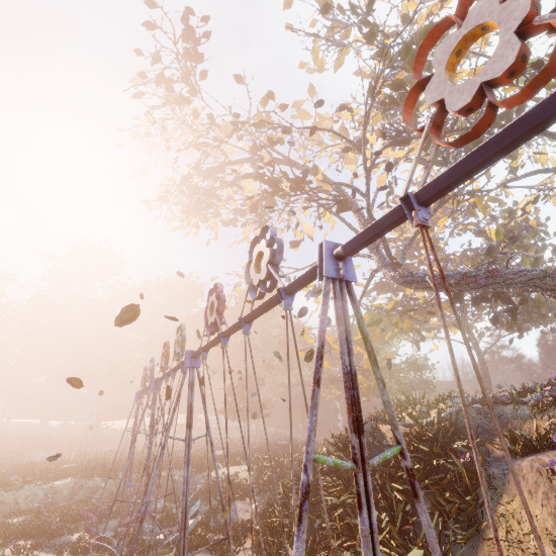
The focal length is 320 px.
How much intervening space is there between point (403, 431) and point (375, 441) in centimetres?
106

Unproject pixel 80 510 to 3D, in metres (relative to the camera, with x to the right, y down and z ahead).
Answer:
(-11.02, 12.97, 17.39)

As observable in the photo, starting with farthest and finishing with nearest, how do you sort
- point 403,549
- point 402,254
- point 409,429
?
point 402,254, point 409,429, point 403,549

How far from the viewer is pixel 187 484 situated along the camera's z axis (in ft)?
23.2

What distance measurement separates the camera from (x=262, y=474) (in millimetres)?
21392

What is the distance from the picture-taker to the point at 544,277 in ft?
45.5

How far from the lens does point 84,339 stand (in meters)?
59.3

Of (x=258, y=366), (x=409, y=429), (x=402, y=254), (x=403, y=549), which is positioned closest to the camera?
(x=403, y=549)

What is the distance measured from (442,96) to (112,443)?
65368 mm

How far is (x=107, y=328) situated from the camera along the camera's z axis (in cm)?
6008

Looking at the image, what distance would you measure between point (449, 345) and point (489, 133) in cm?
1603

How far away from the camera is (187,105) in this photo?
59.1 feet

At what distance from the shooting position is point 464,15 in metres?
2.55

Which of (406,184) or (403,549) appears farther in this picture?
(403,549)

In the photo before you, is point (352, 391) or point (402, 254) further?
point (402, 254)

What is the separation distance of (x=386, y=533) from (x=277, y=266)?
28.8 feet

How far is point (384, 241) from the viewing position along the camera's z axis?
53.6 feet

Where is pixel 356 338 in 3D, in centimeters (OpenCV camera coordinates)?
(690, 537, 2841)

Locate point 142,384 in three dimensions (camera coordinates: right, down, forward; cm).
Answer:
(-724, 571, 1691)

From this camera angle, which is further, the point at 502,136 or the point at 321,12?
the point at 321,12

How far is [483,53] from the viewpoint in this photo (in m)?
20.0

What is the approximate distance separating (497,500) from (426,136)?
32.5 feet

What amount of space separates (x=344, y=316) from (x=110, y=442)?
65.9 metres
